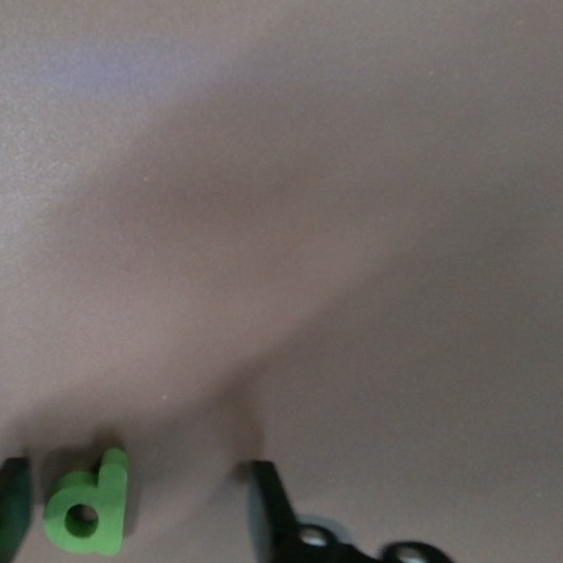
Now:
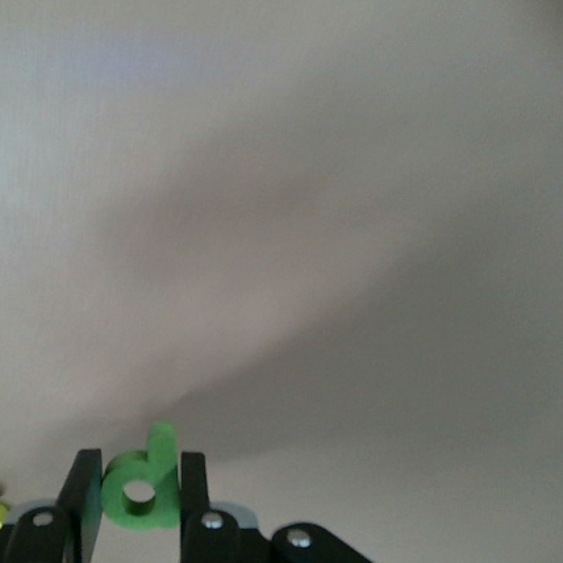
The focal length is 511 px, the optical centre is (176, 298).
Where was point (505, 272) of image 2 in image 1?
[553, 226]
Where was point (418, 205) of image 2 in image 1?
[441, 149]
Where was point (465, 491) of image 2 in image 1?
[514, 495]
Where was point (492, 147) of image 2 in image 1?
[531, 70]
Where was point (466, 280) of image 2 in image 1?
[504, 239]
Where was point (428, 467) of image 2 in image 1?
[467, 469]
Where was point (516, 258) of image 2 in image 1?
out of view
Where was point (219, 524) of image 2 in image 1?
on the gripper
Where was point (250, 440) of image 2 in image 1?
[251, 447]
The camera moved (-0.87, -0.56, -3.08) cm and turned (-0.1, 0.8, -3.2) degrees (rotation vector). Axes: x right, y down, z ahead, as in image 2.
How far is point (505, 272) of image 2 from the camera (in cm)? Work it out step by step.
In image 1: (553, 226)
Lens distortion: small
With the camera's turn undone = (553, 226) rotated by (0.1, -0.8, 3.2) degrees = (546, 247)
Parallax in x = 546 - 505 = 41 px
Pixels from centre = 546 - 176 = 370 px
Depth = (focal length × move right - pixels from centre × move ahead) / parallax = (511 × (-0.87) - 370 × (-3.08)) / 41 = (-444.57 - (-1139.6)) / 41 = 695.03 / 41 = 17.0 cm
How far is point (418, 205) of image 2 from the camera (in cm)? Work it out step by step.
In image 1: (441, 149)
Lens distortion: small
With the camera's turn undone = (441, 149) rotated by (0.1, -0.8, 3.2) degrees = (440, 164)
Parallax in y = 164 - 205 = -41 px
Pixels from centre = 164 - 298 = -134 px
Depth = (focal length × move down - pixels from centre × move ahead) / parallax = (511 × (-0.56) - (-134) × (-3.08)) / (-41) = (-286.16 - 412.72) / (-41) = -698.88 / (-41) = 17.0 cm
